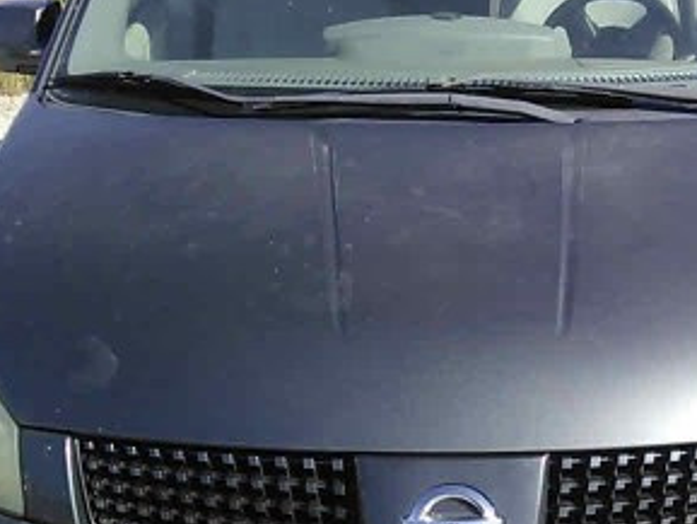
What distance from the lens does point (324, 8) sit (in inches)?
117

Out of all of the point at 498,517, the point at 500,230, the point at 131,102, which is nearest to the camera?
the point at 498,517

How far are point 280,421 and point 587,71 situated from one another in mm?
1289

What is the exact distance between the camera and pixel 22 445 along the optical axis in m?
1.90

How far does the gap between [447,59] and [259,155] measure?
0.59 meters

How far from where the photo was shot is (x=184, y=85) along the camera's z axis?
2.65 meters

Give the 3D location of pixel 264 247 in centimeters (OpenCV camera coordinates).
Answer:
(-14, -2, 209)

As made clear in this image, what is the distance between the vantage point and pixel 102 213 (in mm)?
2251

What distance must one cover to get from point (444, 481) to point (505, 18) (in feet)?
4.93

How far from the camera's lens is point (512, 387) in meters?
1.78

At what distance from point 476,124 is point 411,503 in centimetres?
96

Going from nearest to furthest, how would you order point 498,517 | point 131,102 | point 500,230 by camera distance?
1. point 498,517
2. point 500,230
3. point 131,102

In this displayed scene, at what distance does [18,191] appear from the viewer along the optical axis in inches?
93.5

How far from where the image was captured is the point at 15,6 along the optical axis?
3270 mm

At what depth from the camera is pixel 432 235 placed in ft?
6.84

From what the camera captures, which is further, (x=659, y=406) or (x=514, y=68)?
(x=514, y=68)

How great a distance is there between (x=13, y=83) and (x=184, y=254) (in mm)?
6412

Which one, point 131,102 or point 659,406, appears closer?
point 659,406

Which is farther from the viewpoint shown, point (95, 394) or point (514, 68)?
point (514, 68)

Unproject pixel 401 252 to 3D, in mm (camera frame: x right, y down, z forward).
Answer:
(88, -15, 2043)

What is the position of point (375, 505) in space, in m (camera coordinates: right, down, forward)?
(0.04, 0.35, 1.75)

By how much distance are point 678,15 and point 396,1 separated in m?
0.69

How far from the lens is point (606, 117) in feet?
8.12
